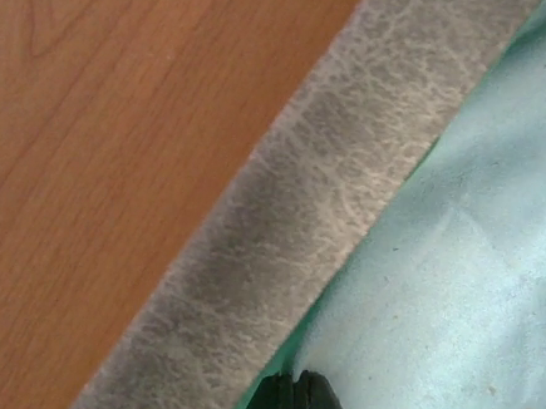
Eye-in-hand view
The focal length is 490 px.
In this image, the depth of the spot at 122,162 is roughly 16cm.
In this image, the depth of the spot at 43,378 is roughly 15cm.
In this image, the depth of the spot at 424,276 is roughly 13cm.
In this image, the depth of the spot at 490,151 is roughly 12cm.
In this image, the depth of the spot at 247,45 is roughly 15cm.
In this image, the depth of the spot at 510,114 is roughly 12cm.
